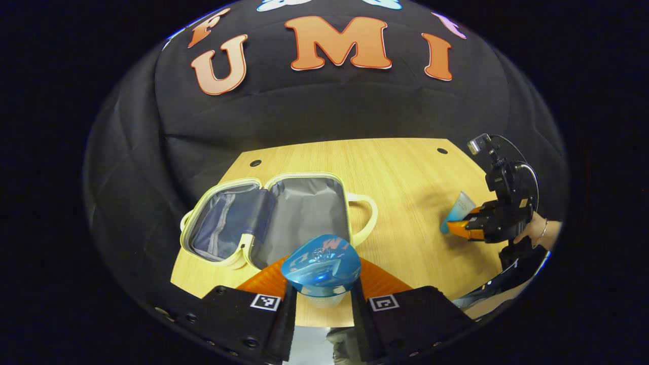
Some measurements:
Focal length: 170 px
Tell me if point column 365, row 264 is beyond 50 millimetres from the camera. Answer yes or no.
yes
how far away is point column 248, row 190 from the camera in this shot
It's 487 millimetres away.
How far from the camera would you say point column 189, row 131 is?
Approximately 575 millimetres.
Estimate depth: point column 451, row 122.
Maybe 601 millimetres.
